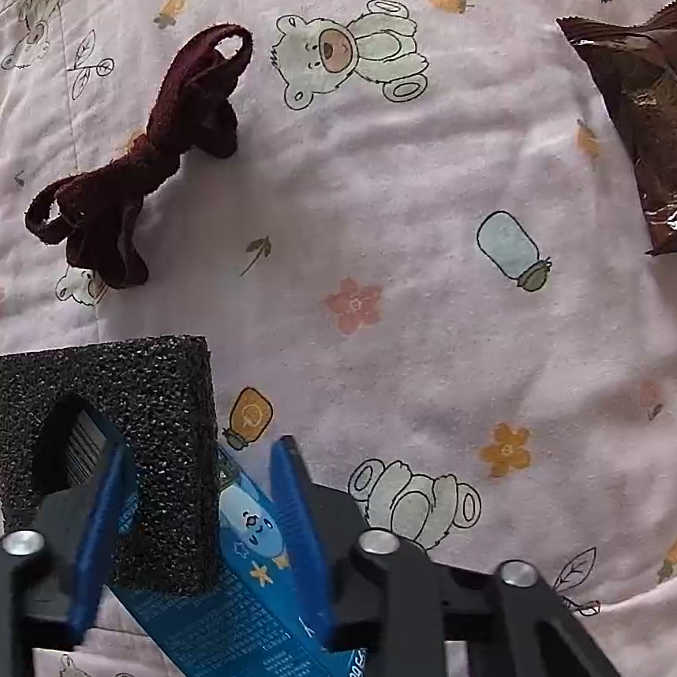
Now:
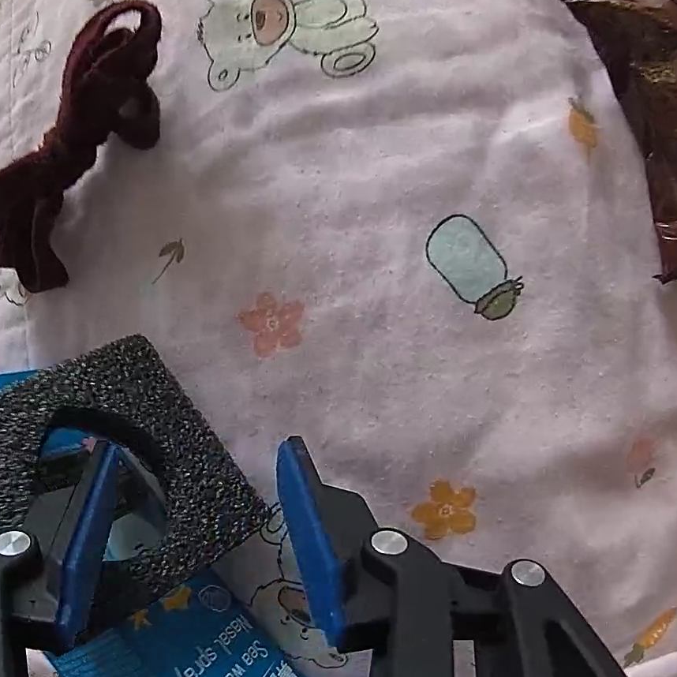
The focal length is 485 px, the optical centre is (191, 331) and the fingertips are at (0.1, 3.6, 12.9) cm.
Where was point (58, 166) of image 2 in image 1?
[151, 170]
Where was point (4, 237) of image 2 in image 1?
[85, 238]
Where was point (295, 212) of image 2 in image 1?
[369, 212]
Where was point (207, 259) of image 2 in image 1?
[291, 253]
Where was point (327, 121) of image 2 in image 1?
[390, 138]
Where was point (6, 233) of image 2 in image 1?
[88, 234]
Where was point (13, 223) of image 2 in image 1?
[95, 225]
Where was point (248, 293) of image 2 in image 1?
[332, 280]
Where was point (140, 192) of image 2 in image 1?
[220, 197]
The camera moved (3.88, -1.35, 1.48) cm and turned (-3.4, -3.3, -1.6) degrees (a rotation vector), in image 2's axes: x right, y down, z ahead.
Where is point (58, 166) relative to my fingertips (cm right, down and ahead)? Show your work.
In image 1: (151, 170)
Lens distortion: large, but it mostly cancels out here
Without the rotation = (151, 170) rotated by (3.4, 3.3, 1.6) degrees = (183, 137)
Shift in x = 183 - 58 = 125 px
Pixels from centre = 183 - 191 = -8 px
Depth = (focal length × move right - pixels from centre × move ahead) / shift = (485 × 3.88 - (-8) × 1.48) / 125 = (1881.8 - (-11.84)) / 125 = 1893.64 / 125 = 15.1 cm
Right of the camera ≈ -4.4 cm
Down from the camera ≈ -5.5 cm
Offset = (right, down, depth) - fingertips = (-4.4, -5.5, 15.1) - (0.1, 3.6, 12.9) = (-4.5, -9.1, 2.2) cm
Would the fingertips close on that exact spot? no
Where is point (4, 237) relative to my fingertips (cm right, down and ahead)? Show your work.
In image 1: (85, 238)
Lens distortion: too large to triangulate
Estimated depth ≈ 16.1 cm
Right of the camera ≈ -6.7 cm
Down from the camera ≈ -3.3 cm
Offset = (right, down, depth) - fingertips = (-6.7, -3.3, 16.1) - (0.1, 3.6, 12.9) = (-6.8, -6.9, 3.2) cm
Would the fingertips close on that exact spot? no
